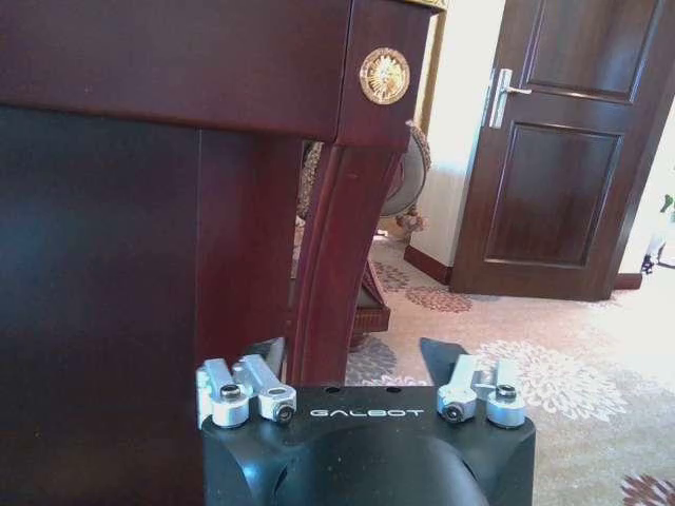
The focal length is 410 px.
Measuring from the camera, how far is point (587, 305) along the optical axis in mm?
1997

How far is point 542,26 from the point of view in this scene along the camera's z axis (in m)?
1.68

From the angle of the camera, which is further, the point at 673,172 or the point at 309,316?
the point at 673,172

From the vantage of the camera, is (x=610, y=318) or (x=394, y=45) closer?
(x=394, y=45)

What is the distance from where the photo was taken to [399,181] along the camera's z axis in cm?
116.1

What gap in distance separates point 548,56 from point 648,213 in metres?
1.09

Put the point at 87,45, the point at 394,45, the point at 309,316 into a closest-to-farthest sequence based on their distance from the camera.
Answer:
the point at 87,45 → the point at 394,45 → the point at 309,316

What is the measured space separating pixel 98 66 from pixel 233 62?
3.53 inches

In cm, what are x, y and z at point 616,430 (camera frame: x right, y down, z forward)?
(74.7, 46.1, 107.5)

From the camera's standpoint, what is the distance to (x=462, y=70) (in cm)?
196.3

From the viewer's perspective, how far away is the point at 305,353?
0.46 metres

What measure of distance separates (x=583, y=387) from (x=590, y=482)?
439mm

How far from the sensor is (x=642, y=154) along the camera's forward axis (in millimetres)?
1871

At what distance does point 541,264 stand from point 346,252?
1822mm

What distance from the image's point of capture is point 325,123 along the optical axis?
13.18 inches

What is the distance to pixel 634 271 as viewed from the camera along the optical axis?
233.2cm

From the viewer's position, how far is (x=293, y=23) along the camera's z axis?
0.992 ft

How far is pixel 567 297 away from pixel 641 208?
667 millimetres

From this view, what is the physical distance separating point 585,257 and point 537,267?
265 millimetres

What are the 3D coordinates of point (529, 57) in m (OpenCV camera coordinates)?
(0.822, -0.828, 1.702)

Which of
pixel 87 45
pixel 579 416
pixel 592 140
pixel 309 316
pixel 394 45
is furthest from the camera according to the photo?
pixel 592 140

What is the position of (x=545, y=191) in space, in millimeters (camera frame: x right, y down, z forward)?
(971, -294, 1866)

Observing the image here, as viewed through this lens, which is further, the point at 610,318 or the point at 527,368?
the point at 610,318
